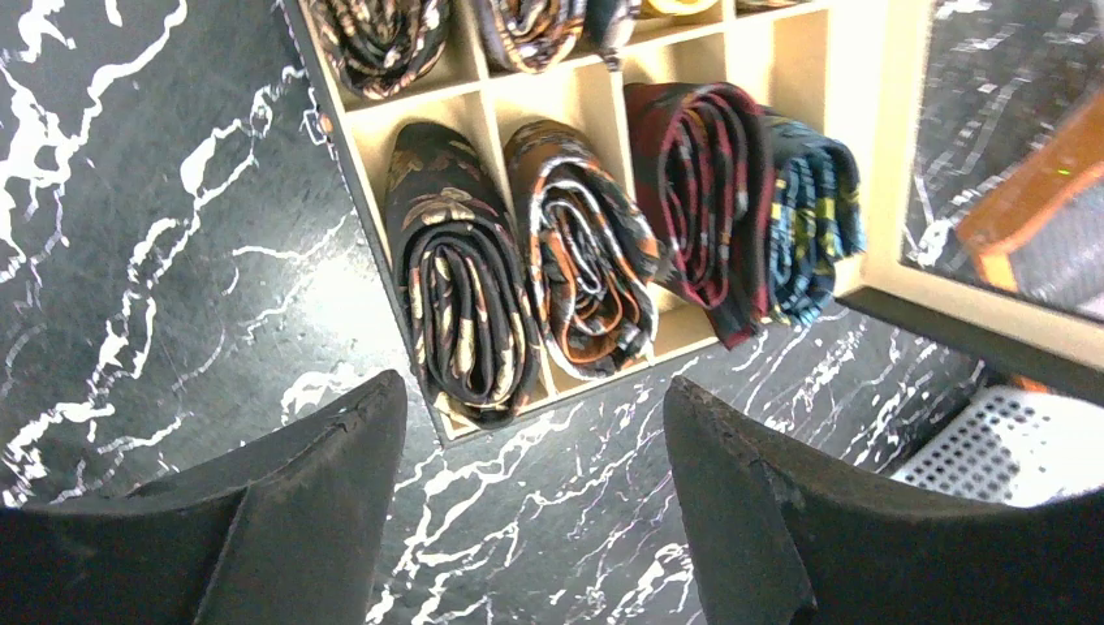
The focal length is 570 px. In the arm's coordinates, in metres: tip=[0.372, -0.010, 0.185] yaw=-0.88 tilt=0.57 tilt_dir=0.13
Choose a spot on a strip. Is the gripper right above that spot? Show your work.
Strip: pixel (587, 241)
Going straight down, the gripper lands at: (462, 275)
Offset right in the image: about 0.060 m
Offset up in the image: about 0.006 m
Image right, in the arm's axes = (cos(yaw), sin(yaw)) = (cos(-0.88), sin(-0.88)) = (0.637, -0.771)
Image up, in the arm's axes = (-sin(yaw), cos(yaw)) = (0.771, 0.637)
Move = offset right * image right + offset up * image up = 0.060 * (0.637, -0.771) + 0.006 * (0.771, 0.637) = (0.043, -0.042) m
Goal = tip + move = (0.372, -0.010) + (0.043, -0.042) = (0.415, -0.052) m
Distance to move = sqrt(0.043^2 + (-0.042)^2) = 0.060 m
Lined up (within 0.02 m)? 0.060 >= 0.02, so no
